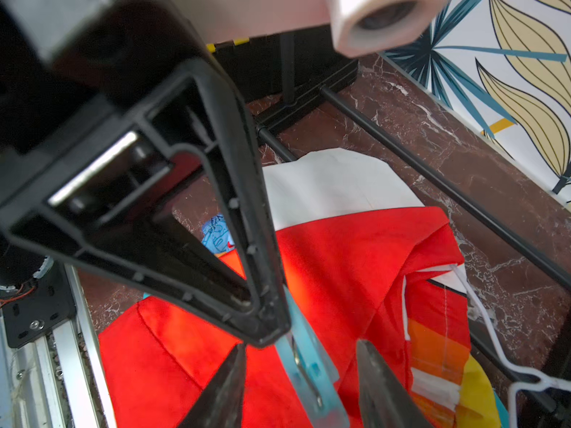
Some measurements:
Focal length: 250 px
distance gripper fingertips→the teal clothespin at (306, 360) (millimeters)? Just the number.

9

